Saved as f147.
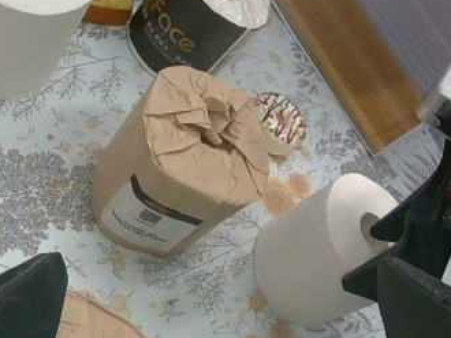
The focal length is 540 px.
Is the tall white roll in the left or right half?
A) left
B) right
B
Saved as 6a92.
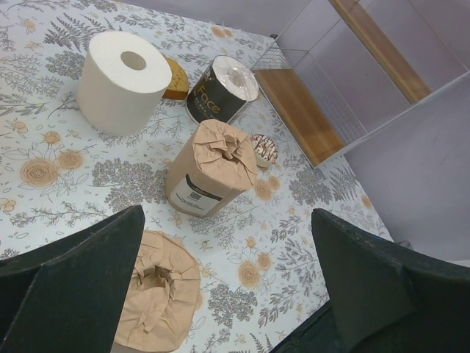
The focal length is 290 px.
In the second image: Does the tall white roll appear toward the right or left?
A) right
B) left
B
